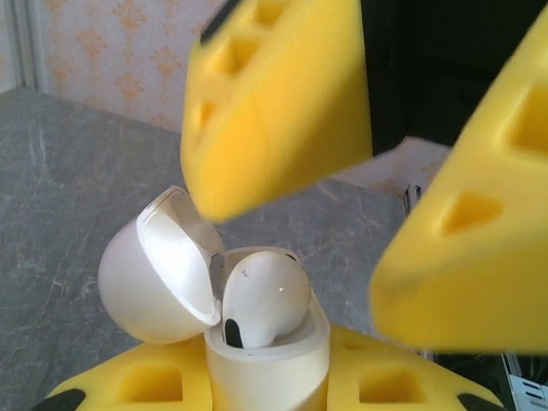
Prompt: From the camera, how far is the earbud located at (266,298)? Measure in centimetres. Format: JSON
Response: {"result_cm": 7}

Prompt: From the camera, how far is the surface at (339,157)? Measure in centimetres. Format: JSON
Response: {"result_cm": 11}

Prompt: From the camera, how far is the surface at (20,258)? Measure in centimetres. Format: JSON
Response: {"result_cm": 42}

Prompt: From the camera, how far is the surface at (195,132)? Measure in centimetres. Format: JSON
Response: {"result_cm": 8}

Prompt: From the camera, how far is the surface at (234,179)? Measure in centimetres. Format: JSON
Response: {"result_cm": 8}

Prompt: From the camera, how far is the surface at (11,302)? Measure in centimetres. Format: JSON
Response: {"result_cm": 38}

